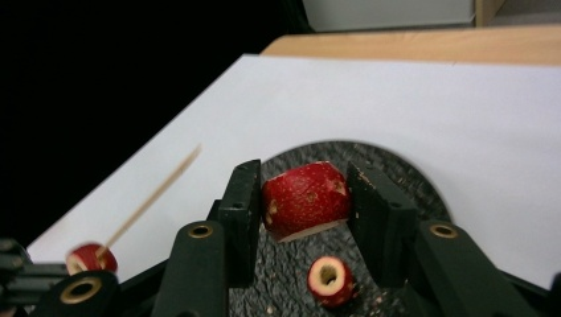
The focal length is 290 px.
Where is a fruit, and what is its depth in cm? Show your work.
Position in the image: (306, 194)
Edge pixels: (294, 169), (314, 232)
Apparent size = √((314 - 294)² + (232 - 169)²) = 66 px
Actual size ≈ 2.0 cm
Depth = focal length × actual size / apparent size = 290 × 2.0 / 66 = 8.8 cm
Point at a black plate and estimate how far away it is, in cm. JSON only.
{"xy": [279, 296], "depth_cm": 21.2}
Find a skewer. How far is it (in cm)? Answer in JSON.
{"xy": [192, 156], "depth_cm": 42.0}
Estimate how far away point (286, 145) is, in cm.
34.0
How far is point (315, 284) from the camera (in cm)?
18.6
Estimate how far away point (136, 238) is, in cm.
35.4
